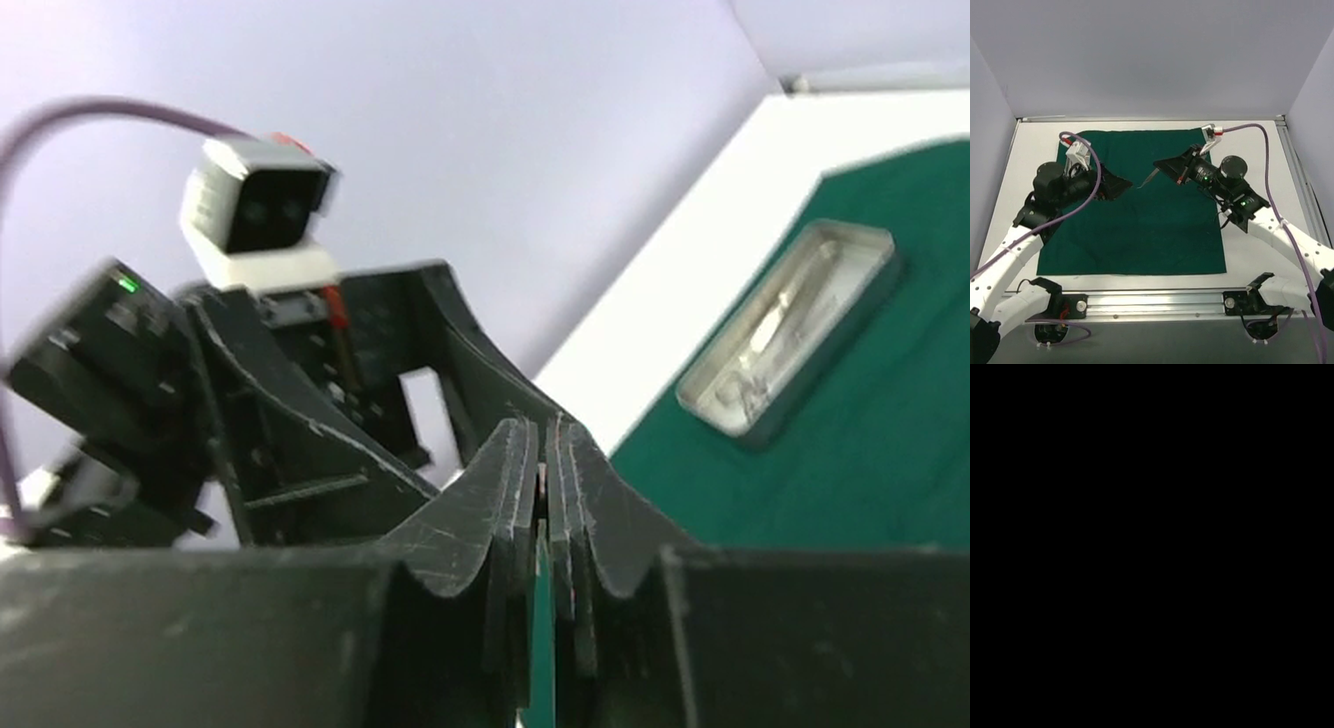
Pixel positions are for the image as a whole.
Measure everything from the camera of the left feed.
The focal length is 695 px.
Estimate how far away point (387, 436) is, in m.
0.313
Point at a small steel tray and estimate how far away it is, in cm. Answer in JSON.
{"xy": [786, 334], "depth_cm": 58.0}
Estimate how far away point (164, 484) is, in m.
0.321
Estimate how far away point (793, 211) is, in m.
0.678
